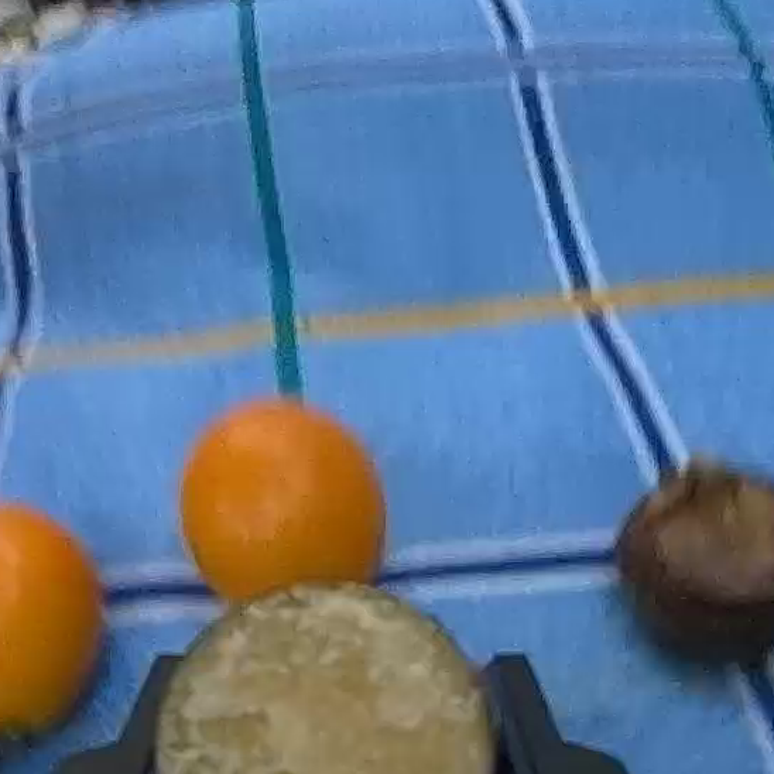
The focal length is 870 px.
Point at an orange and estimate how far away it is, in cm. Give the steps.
Pixel: (281, 495)
Edges: (181, 510), (378, 480)
Span in the image = √((378 - 181)² + (510 - 480)²) = 199 px
Physical span ≈ 3.5 cm
Distance = focal length · physical span / span in the image = 870 · 3.5 / 199 = 15.3 cm
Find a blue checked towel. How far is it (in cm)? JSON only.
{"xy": [548, 221], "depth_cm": 22.6}
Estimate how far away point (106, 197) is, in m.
0.235
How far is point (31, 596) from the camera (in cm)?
13.9
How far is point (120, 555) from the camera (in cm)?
17.2
